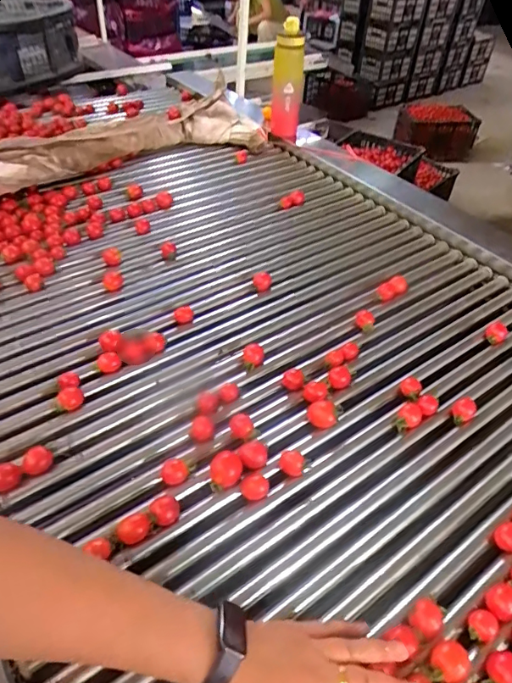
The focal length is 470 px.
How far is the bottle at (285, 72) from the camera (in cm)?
104.1
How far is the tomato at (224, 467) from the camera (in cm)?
51.9
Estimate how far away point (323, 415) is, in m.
0.572
